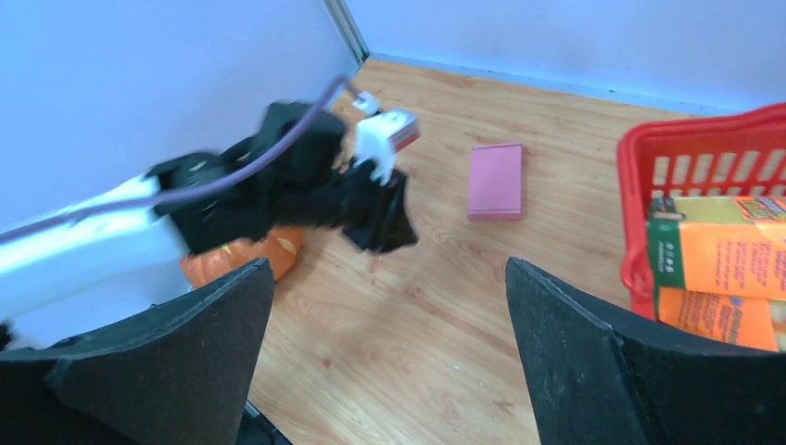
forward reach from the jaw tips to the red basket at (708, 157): 18.5 centimeters.
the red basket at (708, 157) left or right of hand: Right.
